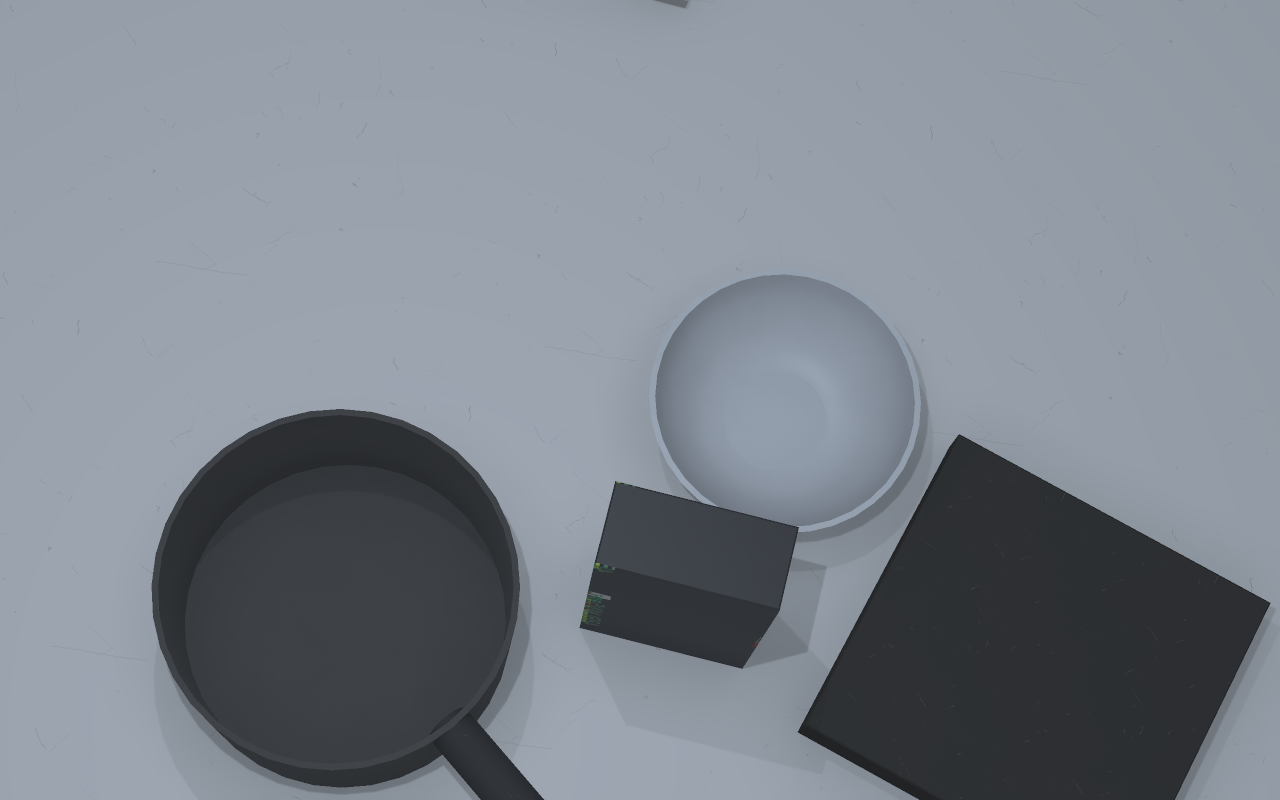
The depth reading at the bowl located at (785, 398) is 1.34 metres.
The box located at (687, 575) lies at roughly 1.14 metres from the camera.
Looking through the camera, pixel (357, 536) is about 1.30 metres away.
